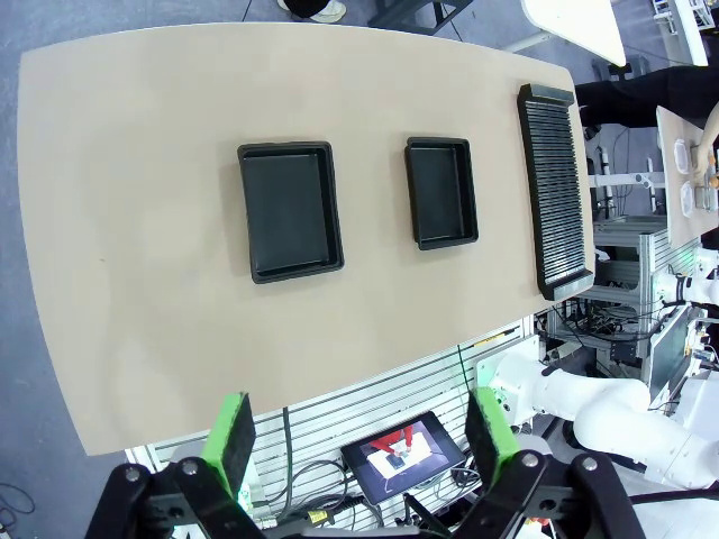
Query: Depth estimate for the point at (x=234, y=179), please. Measure in centimeters. No need to be exact. Tell me briefly.
Result: It's about 54 centimetres away.
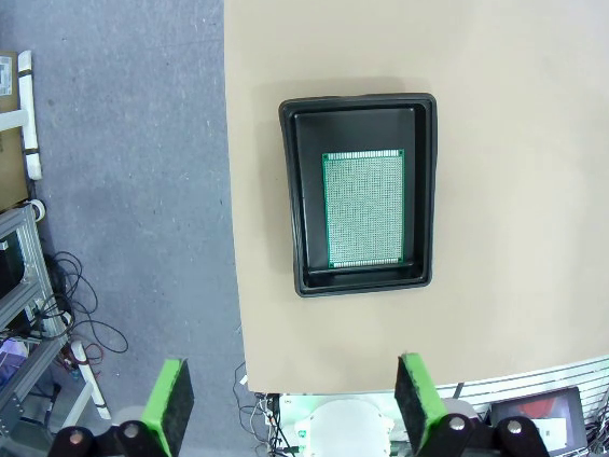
Query: Depth estimate for the point at (x=416, y=303), please. Measure in centimeters. No need to be exact. Tell me briefly.
Result: It's about 43 centimetres away.
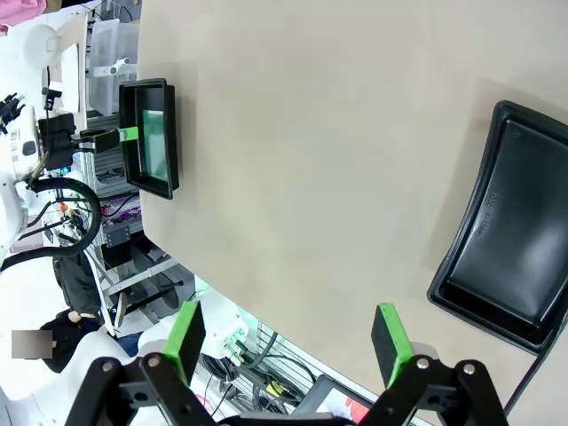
Query: Depth estimate for the point at (x=216, y=54), please. Measure in centimeters. No need to be exact. Tell me briefly.
Result: It's about 39 centimetres away.
